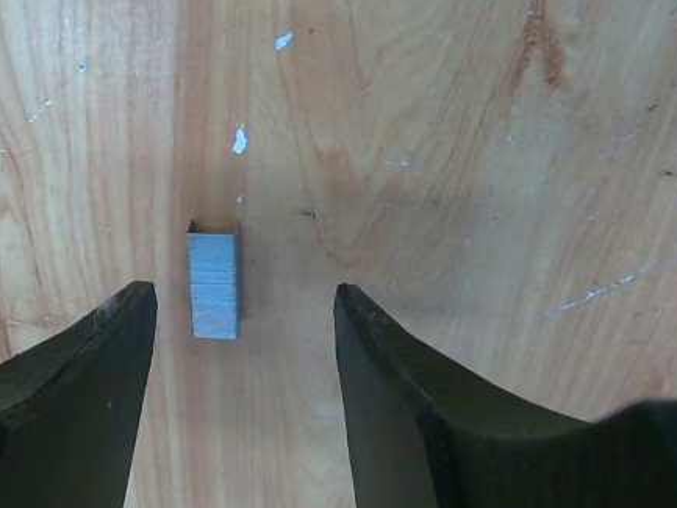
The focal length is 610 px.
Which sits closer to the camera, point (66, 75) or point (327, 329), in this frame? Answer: The nearer one is point (66, 75).
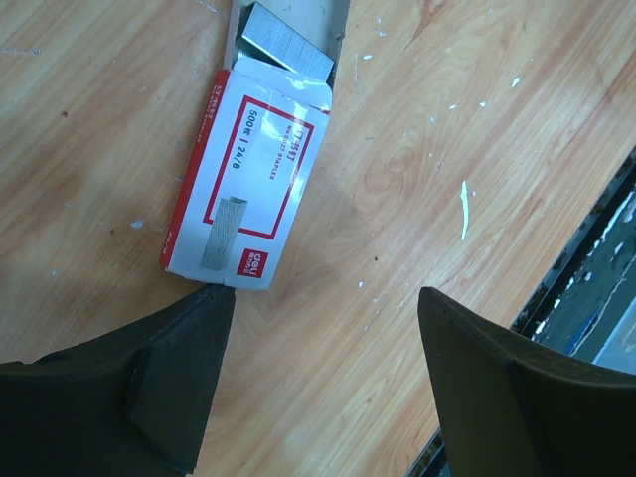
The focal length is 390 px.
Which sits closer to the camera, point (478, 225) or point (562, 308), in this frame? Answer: The nearer one is point (478, 225).
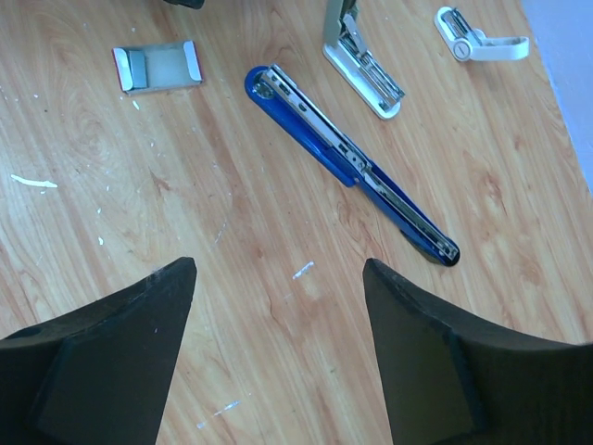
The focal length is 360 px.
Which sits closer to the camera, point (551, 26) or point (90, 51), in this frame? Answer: The nearer one is point (90, 51).
